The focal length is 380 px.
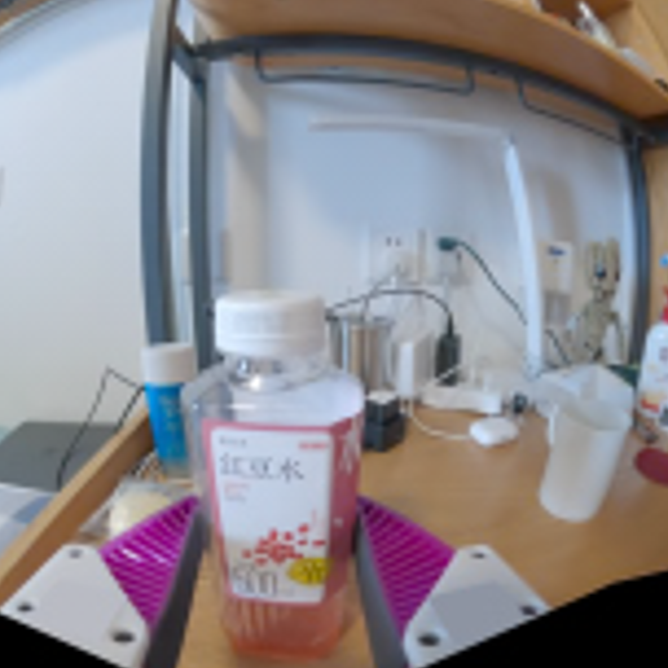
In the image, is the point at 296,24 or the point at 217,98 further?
the point at 217,98

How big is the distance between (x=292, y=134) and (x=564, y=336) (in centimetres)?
51.9

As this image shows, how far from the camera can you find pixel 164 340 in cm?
36.8

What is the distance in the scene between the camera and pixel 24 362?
56.7 cm

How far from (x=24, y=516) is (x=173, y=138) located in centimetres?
55.6

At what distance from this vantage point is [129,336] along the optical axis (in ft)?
1.885

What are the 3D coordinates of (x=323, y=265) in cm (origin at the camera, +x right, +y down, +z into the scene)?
(-1.5, -10.1, 56.8)

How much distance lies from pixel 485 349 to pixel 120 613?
24.72 inches

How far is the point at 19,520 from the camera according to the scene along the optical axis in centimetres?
22.9

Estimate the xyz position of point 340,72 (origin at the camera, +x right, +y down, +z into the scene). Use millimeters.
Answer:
(28, -410, 503)

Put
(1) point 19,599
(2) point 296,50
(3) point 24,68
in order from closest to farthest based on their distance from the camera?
1. (1) point 19,599
2. (2) point 296,50
3. (3) point 24,68

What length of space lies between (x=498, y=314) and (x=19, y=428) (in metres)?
0.887

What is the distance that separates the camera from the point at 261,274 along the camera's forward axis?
56.6 centimetres

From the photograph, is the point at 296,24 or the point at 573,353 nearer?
the point at 296,24

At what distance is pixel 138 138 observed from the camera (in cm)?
51.3

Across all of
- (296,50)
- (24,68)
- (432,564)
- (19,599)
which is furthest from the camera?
(24,68)

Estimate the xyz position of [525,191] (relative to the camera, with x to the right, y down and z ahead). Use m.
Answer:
(0.290, -0.208, 0.488)

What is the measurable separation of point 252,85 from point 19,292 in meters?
0.564

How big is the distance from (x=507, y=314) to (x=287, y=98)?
49.2 centimetres

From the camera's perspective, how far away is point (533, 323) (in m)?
0.543

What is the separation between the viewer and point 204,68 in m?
0.443

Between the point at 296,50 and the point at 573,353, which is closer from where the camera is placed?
the point at 296,50

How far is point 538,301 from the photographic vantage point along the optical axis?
0.526 m
